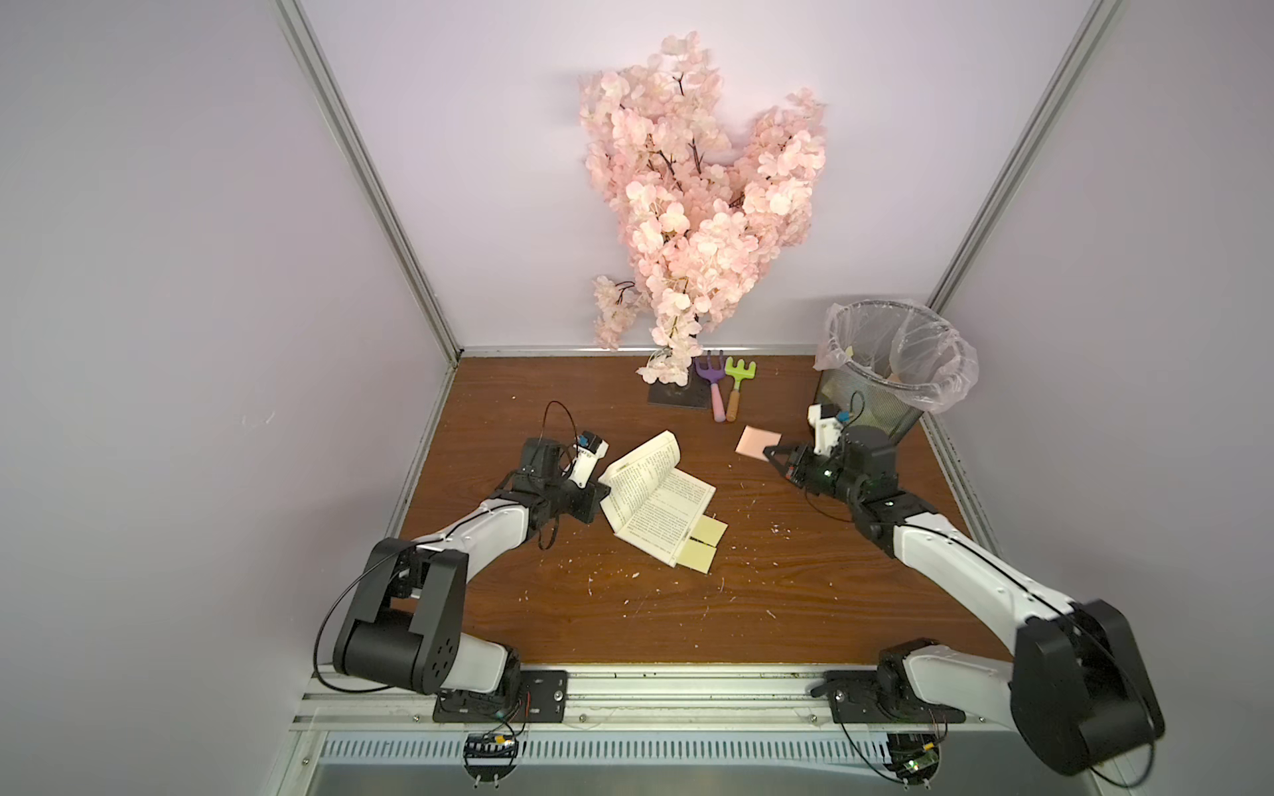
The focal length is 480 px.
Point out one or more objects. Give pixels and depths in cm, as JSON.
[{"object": "clear plastic bin liner", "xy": [906, 349], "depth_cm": 95.7}, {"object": "purple fork pink handle", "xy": [711, 373], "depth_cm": 118.4}, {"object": "green rake wooden handle", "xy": [738, 371], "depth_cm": 117.8}, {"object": "pink cherry blossom tree", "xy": [690, 228], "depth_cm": 67.4}]
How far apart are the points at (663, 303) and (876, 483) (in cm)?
39.6
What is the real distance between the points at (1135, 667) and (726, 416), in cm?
73.7
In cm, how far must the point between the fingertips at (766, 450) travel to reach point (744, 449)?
4.7
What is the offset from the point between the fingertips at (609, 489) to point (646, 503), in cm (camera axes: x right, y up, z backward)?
7.1, -3.5, -3.6
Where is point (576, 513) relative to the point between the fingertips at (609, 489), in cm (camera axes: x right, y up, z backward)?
-4.8, -2.3, 8.8
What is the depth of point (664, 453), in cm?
94.3
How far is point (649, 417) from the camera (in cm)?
111.0
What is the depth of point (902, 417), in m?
0.886
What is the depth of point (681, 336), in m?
0.773
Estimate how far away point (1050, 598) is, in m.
0.451
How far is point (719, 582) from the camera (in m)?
0.867
